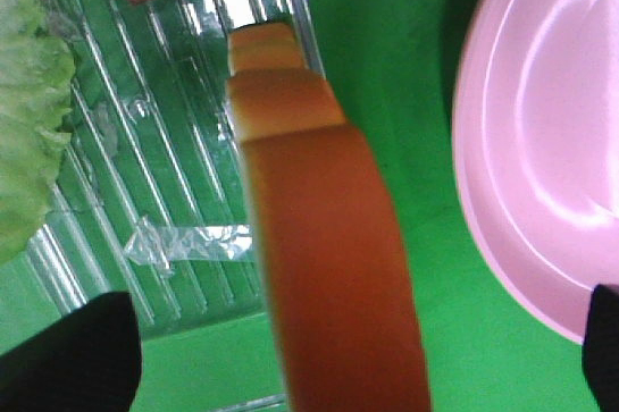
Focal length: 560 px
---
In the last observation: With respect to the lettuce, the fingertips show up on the right side of the frame.
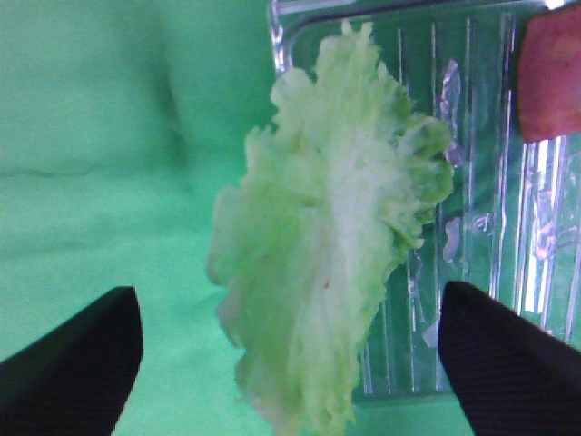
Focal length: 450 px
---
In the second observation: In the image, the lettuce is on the right.
